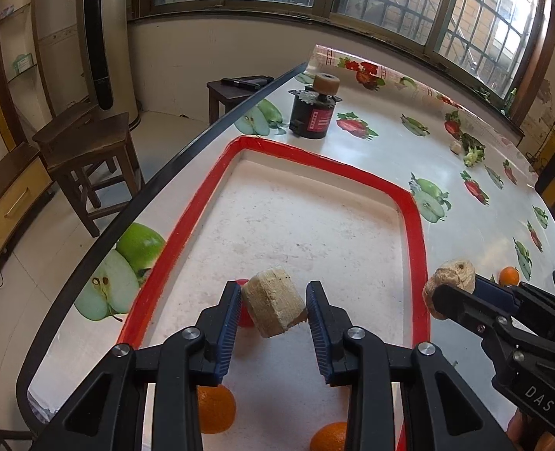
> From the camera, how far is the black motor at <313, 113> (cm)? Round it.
29 centimetres
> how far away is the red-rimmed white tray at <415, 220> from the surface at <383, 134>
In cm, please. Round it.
22 centimetres
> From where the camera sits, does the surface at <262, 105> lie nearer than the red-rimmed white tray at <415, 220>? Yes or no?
no
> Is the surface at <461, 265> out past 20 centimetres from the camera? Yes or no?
no
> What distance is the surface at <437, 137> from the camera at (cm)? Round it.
44 centimetres
